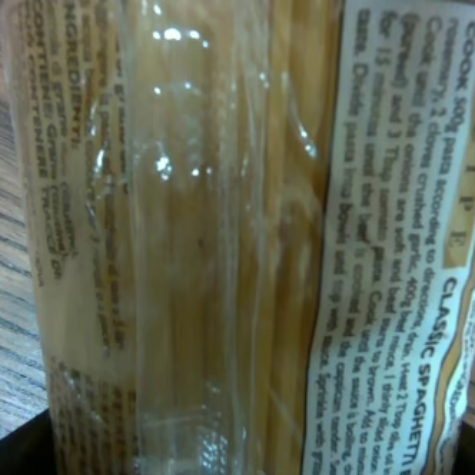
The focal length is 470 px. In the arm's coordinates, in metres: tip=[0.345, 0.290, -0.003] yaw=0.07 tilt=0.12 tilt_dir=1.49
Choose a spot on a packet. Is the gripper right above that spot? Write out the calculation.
Packet: pixel (273, 143)
Going straight down, the gripper lands at: (250, 426)
Error right in the image ≈ 0.003 m
Error up in the image ≈ 0.058 m
Image right, in the arm's axes = (cos(yaw), sin(yaw)) = (cos(0.07), sin(0.07)) = (0.998, 0.070)
Image up, in the arm's axes = (-sin(yaw), cos(yaw)) = (-0.070, 0.998)
Move = error right × image right + error up × image up = 0.003 × (0.998, 0.070) + 0.058 × (-0.070, 0.998) = (-0.001, 0.058) m
Target = tip + move = (0.345, 0.290) + (-0.001, 0.058) = (0.344, 0.348) m
Length of the move = √((-0.001)² + 0.058²) = 0.058 m
Lined up (within 0.02 m)? 0.058 ≥ 0.02, so no
